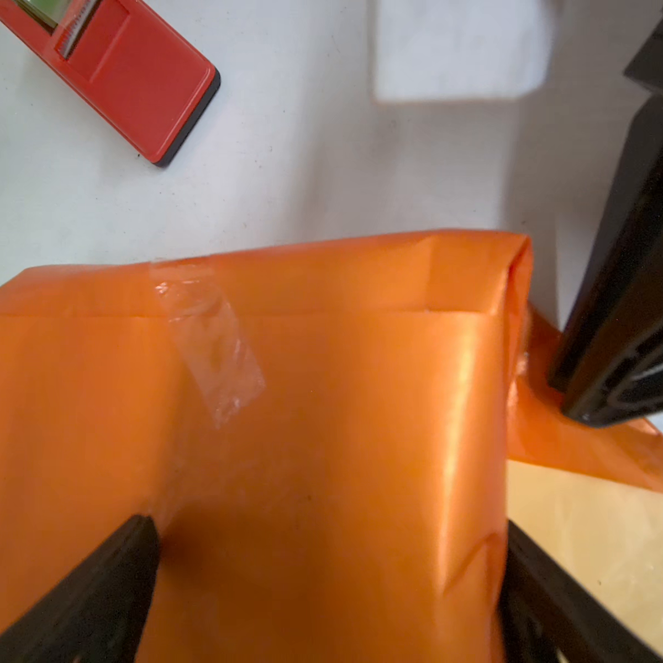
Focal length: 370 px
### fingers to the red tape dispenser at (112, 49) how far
0.211 metres.

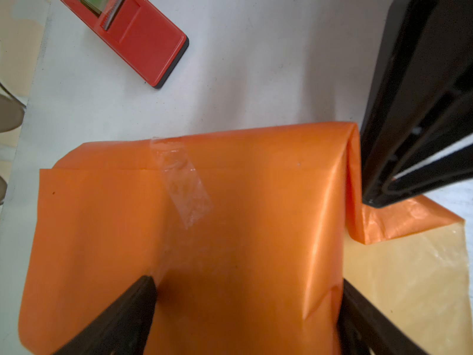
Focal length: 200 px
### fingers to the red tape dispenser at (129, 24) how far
0.212 metres.

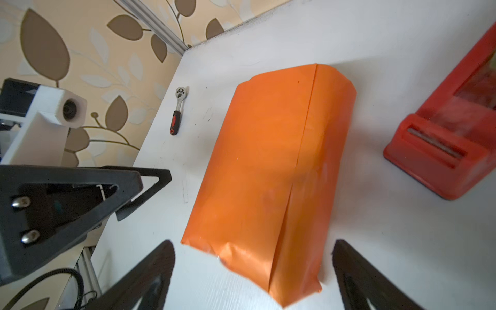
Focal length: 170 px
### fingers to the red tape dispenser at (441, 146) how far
0.133 metres.

